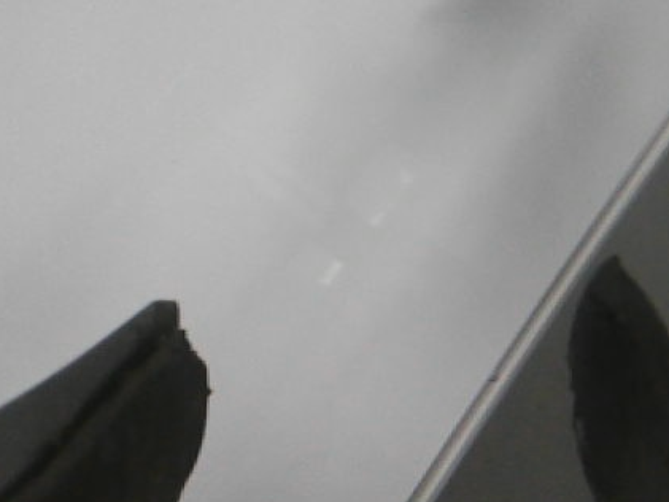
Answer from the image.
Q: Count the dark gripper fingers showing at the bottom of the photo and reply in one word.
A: two
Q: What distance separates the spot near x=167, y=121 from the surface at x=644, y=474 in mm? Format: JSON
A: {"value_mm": 267}
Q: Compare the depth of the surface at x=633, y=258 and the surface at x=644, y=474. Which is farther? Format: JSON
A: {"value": "surface at x=633, y=258"}
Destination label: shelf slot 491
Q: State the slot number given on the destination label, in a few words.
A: slot 491
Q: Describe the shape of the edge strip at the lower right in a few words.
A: long, thin and straight
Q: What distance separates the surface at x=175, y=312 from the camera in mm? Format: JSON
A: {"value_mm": 114}
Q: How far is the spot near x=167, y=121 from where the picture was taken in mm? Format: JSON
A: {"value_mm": 326}
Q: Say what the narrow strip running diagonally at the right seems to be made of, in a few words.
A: shiny metal, by its look
